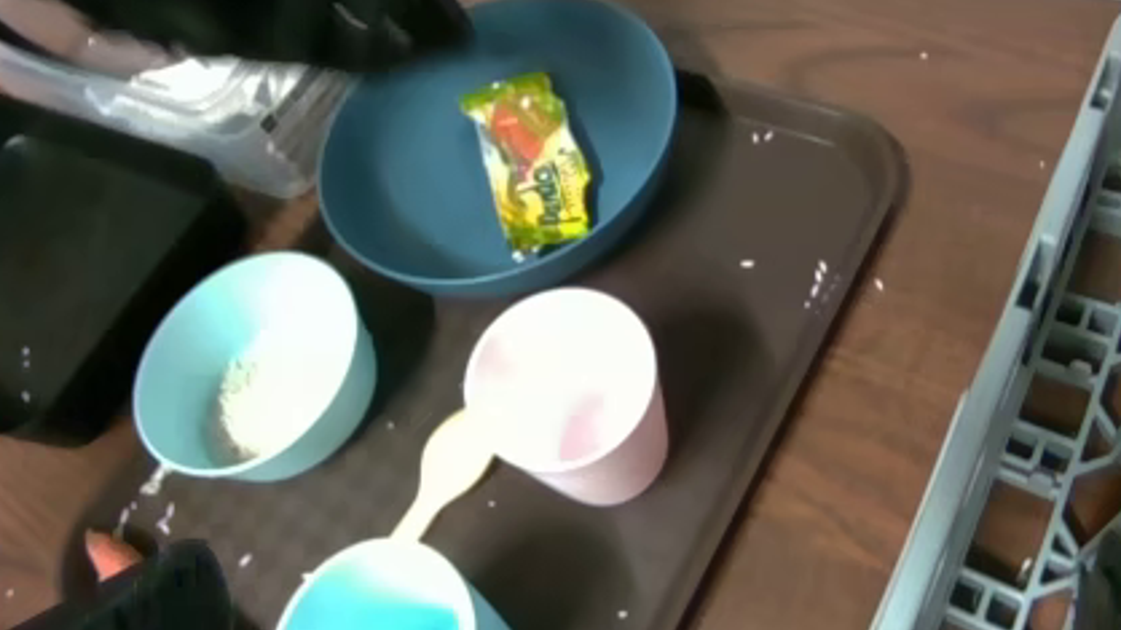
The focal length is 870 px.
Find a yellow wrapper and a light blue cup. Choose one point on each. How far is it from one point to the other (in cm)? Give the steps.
Yellow wrapper: pixel (535, 164), depth: about 46.3 cm
Light blue cup: pixel (280, 296), depth: about 46.2 cm
Offset in the image plane: about 15.2 cm
Depth offset = 46.3 - 46.2 = 0.1 cm
Total distance = sqrt(offset in the image plane^2 + depth offset^2) = sqrt(15.2^2 + 0.1^2) = 15.2 cm
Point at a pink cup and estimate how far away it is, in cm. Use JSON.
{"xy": [559, 390], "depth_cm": 37.6}
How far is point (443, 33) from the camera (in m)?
0.362
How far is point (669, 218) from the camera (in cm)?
46.9
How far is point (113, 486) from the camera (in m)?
0.455
